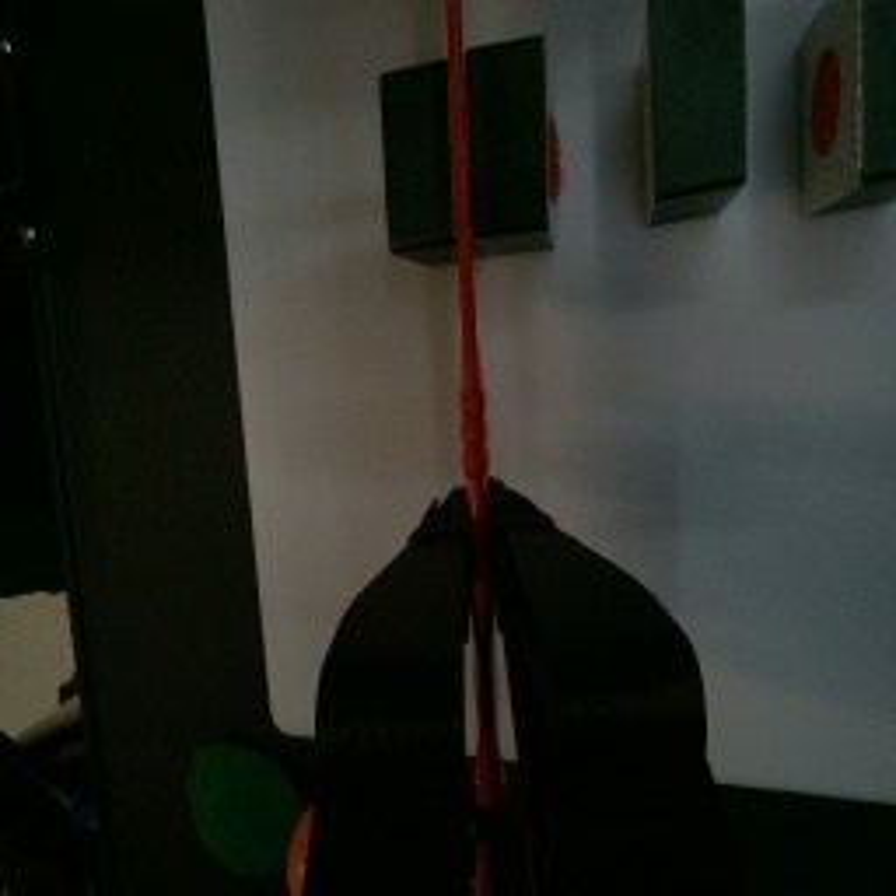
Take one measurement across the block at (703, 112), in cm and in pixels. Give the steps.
Real span ≈ 2.5 cm
Opposite edges: (642, 112), (747, 112)
Span in the image = 747 - 642 = 105 px
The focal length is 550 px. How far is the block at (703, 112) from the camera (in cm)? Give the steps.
Distance = focal length × real span / span in the image = 550 × 2.5 / 105 = 13.1 cm
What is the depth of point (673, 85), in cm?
13.8
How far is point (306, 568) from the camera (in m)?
0.225
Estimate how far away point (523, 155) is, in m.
0.150
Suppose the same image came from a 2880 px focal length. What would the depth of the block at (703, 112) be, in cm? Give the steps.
Distance = focal length × real span / span in the image = 2880 × 2.5 / 105 = 68.6 cm
